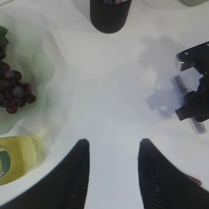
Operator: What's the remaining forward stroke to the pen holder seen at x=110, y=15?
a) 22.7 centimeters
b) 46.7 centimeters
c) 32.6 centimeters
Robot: c) 32.6 centimeters
